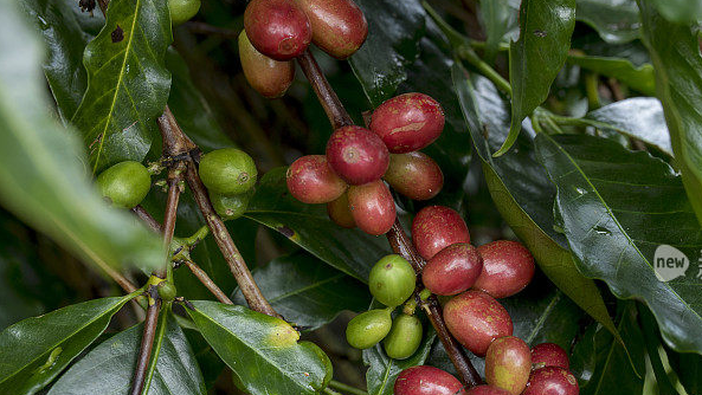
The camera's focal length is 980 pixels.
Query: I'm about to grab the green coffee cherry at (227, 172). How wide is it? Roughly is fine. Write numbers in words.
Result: One centimetre.
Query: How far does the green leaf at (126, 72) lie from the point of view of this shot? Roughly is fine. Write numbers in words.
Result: Twenty-one centimetres.
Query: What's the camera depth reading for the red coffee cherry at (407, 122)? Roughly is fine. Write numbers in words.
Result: Twenty centimetres.
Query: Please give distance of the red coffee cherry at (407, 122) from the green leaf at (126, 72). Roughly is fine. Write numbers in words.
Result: Six centimetres.
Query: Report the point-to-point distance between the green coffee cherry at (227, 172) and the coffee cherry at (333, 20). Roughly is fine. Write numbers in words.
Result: Four centimetres.
